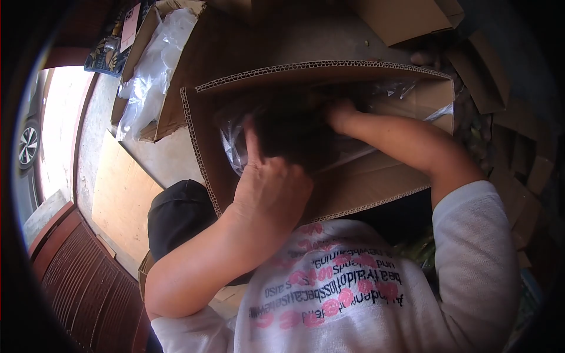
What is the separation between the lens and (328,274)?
0.644 ft

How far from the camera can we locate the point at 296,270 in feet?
0.70

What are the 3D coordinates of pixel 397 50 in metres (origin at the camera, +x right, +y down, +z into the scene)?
(0.417, -0.510, 0.522)

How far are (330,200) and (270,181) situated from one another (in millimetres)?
101

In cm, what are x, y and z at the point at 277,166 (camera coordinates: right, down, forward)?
(-1.7, -0.8, 17.2)

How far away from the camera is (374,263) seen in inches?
7.06

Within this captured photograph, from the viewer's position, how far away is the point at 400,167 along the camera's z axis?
0.31m

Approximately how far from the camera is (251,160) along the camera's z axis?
178 millimetres

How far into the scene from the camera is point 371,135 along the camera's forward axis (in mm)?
260

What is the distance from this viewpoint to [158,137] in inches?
12.54

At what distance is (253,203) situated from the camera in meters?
0.14

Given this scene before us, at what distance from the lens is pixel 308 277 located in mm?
203

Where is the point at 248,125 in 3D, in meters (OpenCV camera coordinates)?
(-0.054, -0.058, 0.197)

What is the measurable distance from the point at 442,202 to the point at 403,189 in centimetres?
9.3
